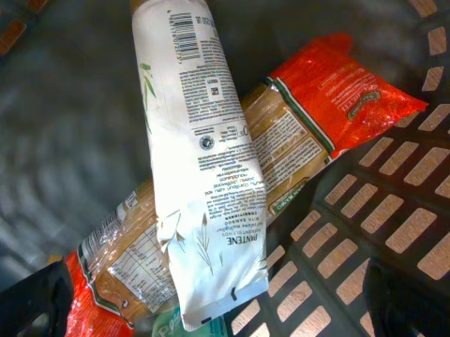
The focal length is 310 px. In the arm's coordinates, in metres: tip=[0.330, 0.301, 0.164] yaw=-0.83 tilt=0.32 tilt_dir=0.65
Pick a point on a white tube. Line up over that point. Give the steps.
White tube: at (202, 168)
Where the gripper would land: (214, 209)
Offset right in the image ≈ -0.007 m
Offset up in the image ≈ 0.023 m
Image right, in the arm's axes = (cos(yaw), sin(yaw)) = (cos(-0.83), sin(-0.83)) = (0.675, -0.738)
Image up, in the arm's axes = (-sin(yaw), cos(yaw)) = (0.738, 0.675)
Move = offset right × image right + offset up × image up = -0.007 × (0.675, -0.738) + 0.023 × (0.738, 0.675) = (0.012, 0.021) m
New position = tip + move = (0.330, 0.301) + (0.012, 0.021) = (0.342, 0.322) m
Length of the move = √(0.012² + 0.021²) = 0.024 m
Already lined up (within 0.02 m)? 0.024 ≥ 0.02, so no
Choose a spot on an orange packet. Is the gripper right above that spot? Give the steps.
Orange packet: at (332, 85)
Where the gripper would land: (214, 209)
Offset right in the image ≈ 0.070 m
Offset up in the image ≈ 0.073 m
Image right, in the arm's axes = (cos(yaw), sin(yaw)) = (cos(-0.83), sin(-0.83)) = (0.675, -0.738)
Image up, in the arm's axes = (-sin(yaw), cos(yaw)) = (0.738, 0.675)
Move = offset right × image right + offset up × image up = 0.070 × (0.675, -0.738) + 0.073 × (0.738, 0.675) = (0.101, -0.002) m
New position = tip + move = (0.330, 0.301) + (0.101, -0.002) = (0.431, 0.299) m
Length of the move = √(0.101² + (-0.002)²) = 0.101 m
Lined up (within 0.02 m)? 0.101 ≥ 0.02, so no
